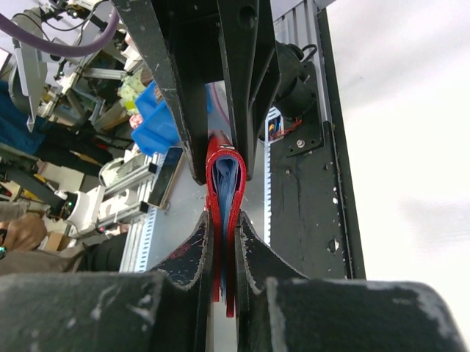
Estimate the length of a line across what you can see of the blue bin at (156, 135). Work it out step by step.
Real size: about 17.0 cm
Opposite edges: (138, 97), (164, 152)
Apparent size = sqrt((164 - 138)^2 + (152 - 97)^2) = 61 px
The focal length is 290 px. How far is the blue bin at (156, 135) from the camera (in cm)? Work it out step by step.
Depth = focal length * real size / apparent size = 290 * 17.0 / 61 = 80.8 cm
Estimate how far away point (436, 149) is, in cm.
34.7
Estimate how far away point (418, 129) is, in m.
0.37
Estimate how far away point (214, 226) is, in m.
0.12
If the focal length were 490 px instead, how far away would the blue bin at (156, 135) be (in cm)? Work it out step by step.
Depth = focal length * real size / apparent size = 490 * 17.0 / 61 = 136.6 cm
